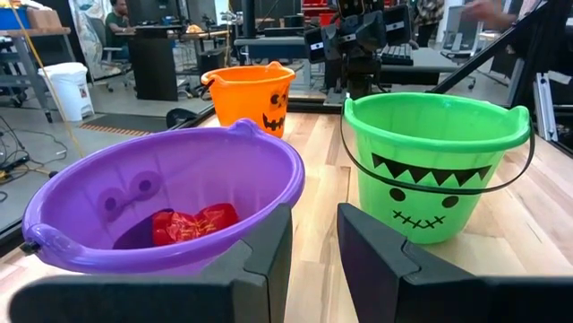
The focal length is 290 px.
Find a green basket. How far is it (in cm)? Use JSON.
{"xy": [436, 126], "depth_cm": 36.4}
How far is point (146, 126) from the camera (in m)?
3.239
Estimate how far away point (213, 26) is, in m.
5.054
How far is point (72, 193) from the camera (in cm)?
19.5
